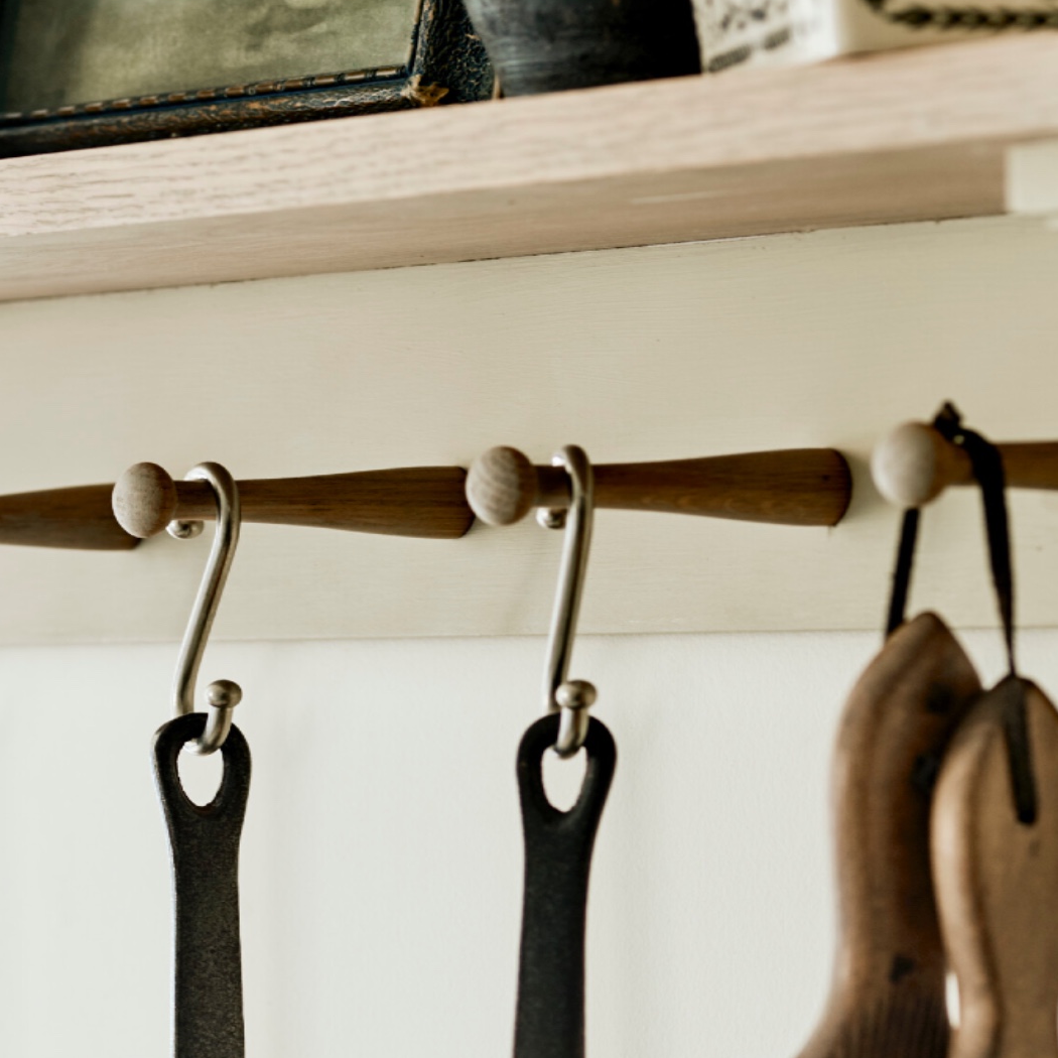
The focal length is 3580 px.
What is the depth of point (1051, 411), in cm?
95.0
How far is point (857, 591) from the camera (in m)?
0.984
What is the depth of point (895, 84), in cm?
77.6
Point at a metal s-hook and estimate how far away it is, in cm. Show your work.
Location: (568, 602)
Edges: (566, 759), (573, 441)
Size in pixels = √((573 - 566)² + (759 - 441)²) = 318 px
True size ≈ 8.5 cm
Depth = focal length × true size / size in pixels = 3580 × 8.5 / 318 = 95.7 cm
